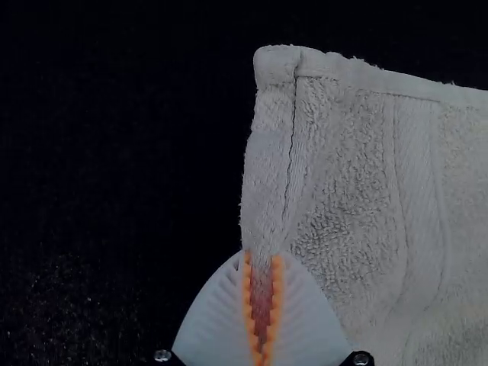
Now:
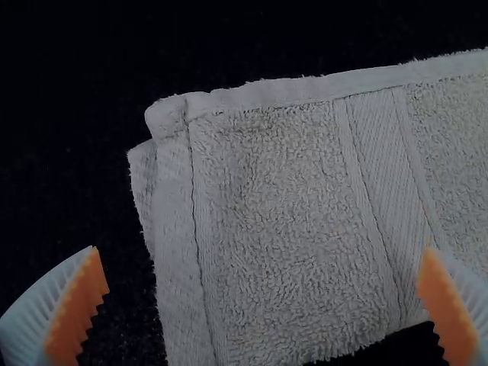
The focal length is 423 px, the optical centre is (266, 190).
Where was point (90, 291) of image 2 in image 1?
on the gripper
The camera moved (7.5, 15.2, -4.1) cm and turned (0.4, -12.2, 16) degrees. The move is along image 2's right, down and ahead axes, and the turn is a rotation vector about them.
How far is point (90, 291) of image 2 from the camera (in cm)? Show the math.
Match in image 1: it moves with the camera, so can't triangulate
Estimated depth ≈ 10.2 cm
